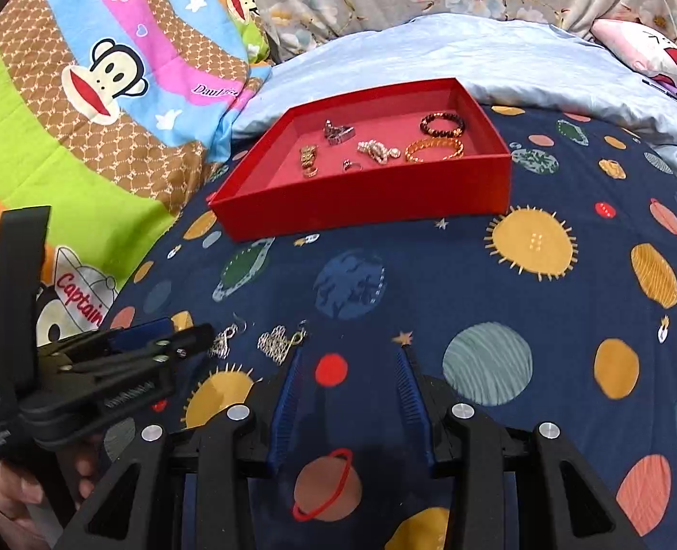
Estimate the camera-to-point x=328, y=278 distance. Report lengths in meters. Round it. ~0.21 meters
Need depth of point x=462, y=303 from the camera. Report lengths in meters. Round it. ~0.16 meters
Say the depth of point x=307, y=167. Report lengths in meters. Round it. ~0.33 meters
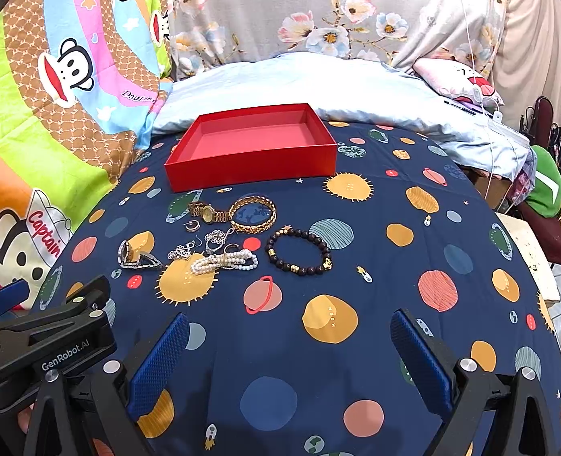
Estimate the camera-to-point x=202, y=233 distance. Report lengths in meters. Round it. ~0.28 meters
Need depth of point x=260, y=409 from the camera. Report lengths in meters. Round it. ~0.14 meters
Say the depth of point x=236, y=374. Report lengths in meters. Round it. ~0.17 meters
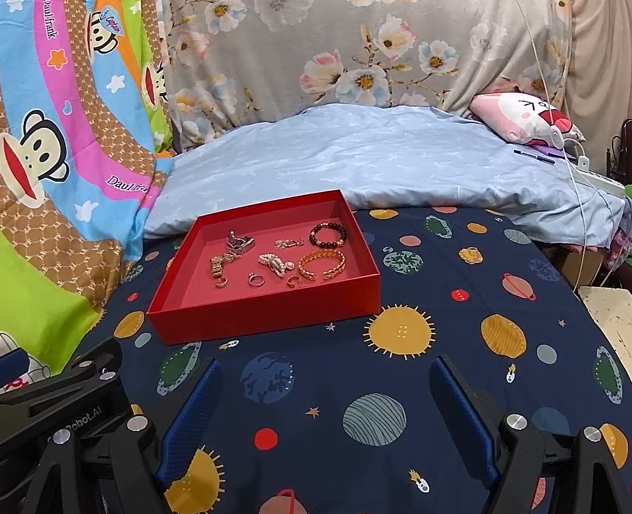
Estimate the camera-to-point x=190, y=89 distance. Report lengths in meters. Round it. ~1.03 meters
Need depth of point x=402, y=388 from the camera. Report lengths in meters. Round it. ~0.22 meters
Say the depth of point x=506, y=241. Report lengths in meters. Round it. ~0.39 meters
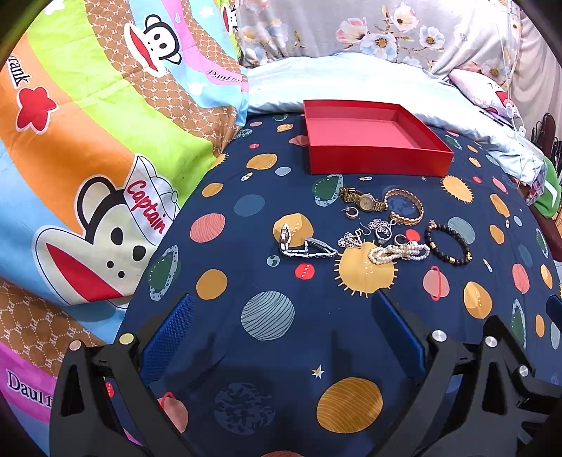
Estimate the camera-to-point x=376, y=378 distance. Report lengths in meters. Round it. ~0.13 meters
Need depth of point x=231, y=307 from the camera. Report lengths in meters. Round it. ~0.19 meters
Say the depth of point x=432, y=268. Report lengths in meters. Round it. ~0.19 meters
